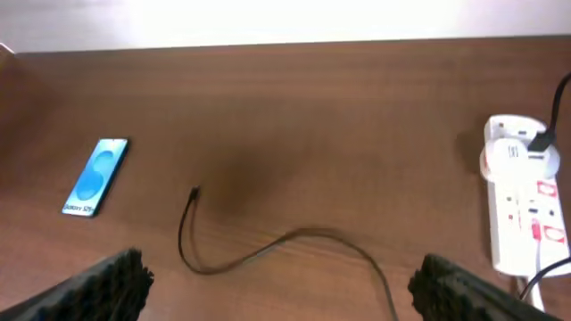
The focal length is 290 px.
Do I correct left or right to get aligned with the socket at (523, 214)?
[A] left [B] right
B
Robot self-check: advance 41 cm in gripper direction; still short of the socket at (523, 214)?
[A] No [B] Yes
A
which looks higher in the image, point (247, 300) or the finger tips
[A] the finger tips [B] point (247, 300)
A
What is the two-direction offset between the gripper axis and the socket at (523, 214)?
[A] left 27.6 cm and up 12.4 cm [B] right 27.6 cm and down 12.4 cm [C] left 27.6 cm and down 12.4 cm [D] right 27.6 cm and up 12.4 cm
B
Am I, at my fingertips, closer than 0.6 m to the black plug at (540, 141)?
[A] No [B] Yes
B
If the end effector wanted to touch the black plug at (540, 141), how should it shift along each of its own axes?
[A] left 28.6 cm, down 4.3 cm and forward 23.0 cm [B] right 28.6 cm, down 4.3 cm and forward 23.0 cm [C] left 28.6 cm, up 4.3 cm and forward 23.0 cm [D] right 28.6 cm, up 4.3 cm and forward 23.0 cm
B
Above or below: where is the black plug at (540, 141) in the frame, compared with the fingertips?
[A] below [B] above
B
